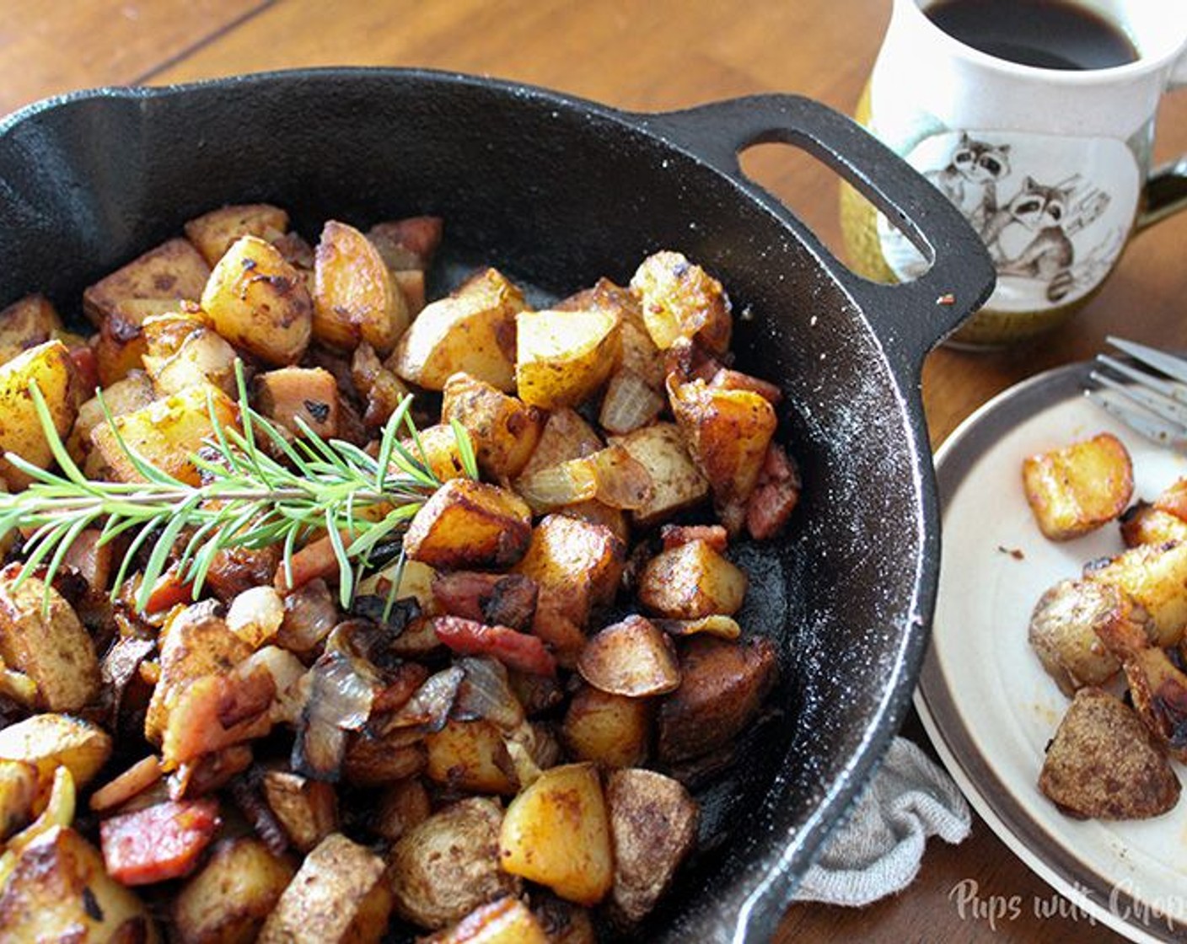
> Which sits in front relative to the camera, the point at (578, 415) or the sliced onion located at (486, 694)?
the sliced onion located at (486, 694)
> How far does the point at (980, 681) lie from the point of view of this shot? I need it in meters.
0.592 m
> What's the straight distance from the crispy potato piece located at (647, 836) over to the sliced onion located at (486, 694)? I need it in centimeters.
5.2 cm
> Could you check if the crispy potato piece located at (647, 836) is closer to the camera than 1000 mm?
yep
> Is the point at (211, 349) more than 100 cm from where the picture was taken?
nope
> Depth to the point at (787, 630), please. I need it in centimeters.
58.8 cm
